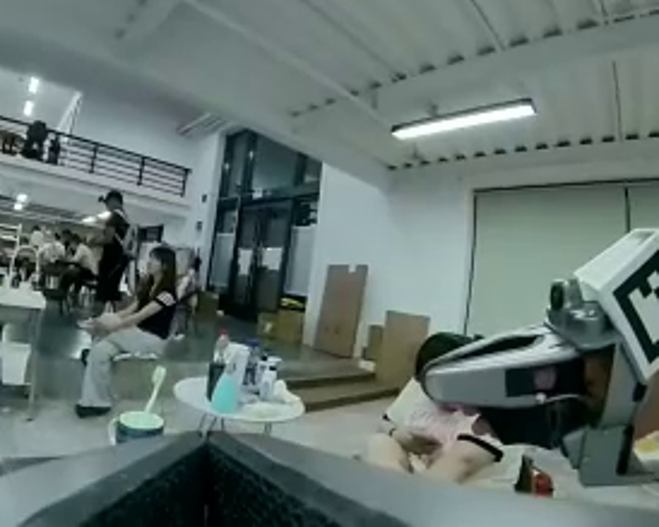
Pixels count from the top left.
Q1. Distance of the point at <292, 376> from camera < 2 meters?
A1. no

Q2. Measure the straight-line distance from the point at <150, 49> to the point at <292, 376>. Report lengths in metres.
A2. 3.3

Q3. Where along the depth axis is the point at <443, 1>, counting from the camera in metres?
A3. 2.0

Q4. Which lies at the greater depth: the point at <371, 362> or the point at <73, 44>?
A4. point at <371, 362>

Q5. What's the camera's distance to the point at <318, 119> in metres?
A5. 3.6

